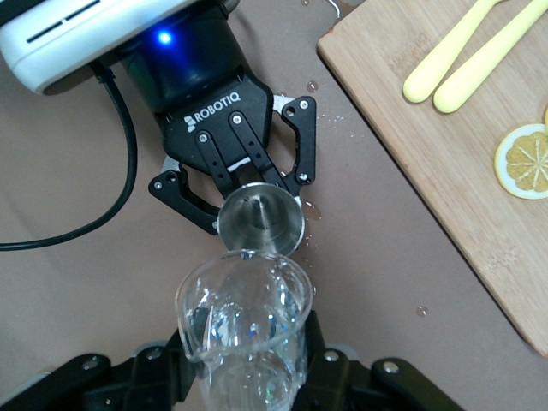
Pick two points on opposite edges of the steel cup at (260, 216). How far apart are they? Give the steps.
True span ≈ 4.6 cm
Edge pixels: (218, 213), (304, 221)
Apparent span = √((304 - 218)² + (221 - 213)²) = 86 px
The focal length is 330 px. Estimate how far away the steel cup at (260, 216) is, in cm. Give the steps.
Distance = focal length · true span / apparent span = 330 · 4.6 / 86 = 17.7 cm
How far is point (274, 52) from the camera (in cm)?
29.2
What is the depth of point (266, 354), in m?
0.131
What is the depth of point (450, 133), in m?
0.264
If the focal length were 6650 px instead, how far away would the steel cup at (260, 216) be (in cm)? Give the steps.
Distance = focal length · true span / apparent span = 6650 · 4.6 / 86 = 355.7 cm
